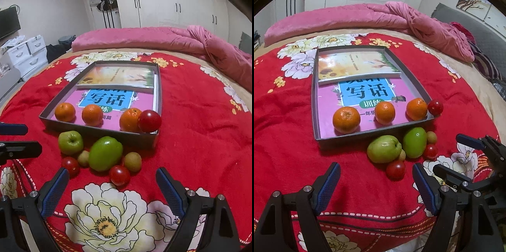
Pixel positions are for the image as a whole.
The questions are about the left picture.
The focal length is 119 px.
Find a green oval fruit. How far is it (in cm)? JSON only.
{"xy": [105, 152], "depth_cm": 15.4}
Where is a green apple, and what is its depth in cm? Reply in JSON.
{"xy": [70, 142], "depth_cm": 16.6}
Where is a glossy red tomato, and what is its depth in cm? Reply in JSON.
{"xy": [149, 121], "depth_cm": 14.1}
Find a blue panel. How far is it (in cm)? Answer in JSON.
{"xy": [114, 101], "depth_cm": 24.9}
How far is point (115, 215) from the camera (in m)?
0.125
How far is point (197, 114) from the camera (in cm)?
19.8
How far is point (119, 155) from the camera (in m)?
0.159
